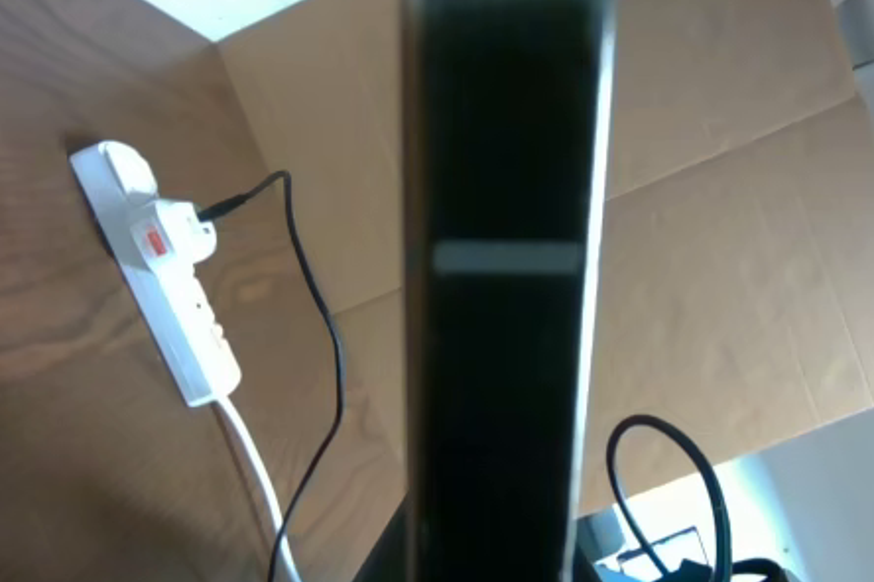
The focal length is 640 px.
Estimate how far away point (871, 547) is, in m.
3.413
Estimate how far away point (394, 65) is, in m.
0.875
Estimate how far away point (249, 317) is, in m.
0.638
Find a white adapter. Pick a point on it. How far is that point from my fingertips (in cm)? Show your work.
Where the fingertips would meet: pixel (475, 515), depth ~ 9.5 cm
White adapter: pixel (158, 238), depth ~ 45.0 cm
Forward = object depth - fingertip depth = 45.0 - 9.5 = 35.5 cm
Right of the fingertips ~ -22.8 cm
Down from the fingertips ~ -7.0 cm
Straight-line distance = sqrt(forward**2 + right**2 + down**2) = sqrt(35.5**2 + (-22.8)**2 + (-7.0)**2) = 42.8 cm
